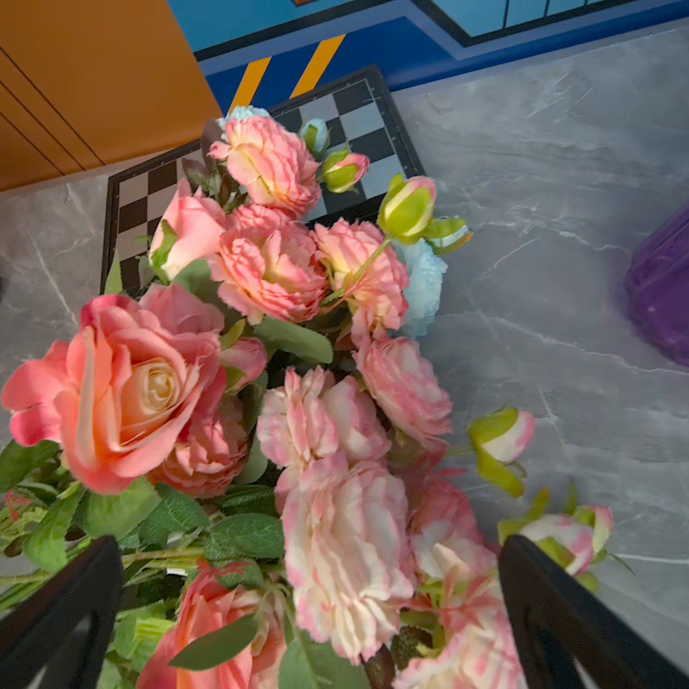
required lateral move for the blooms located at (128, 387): left
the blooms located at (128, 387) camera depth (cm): 15.2
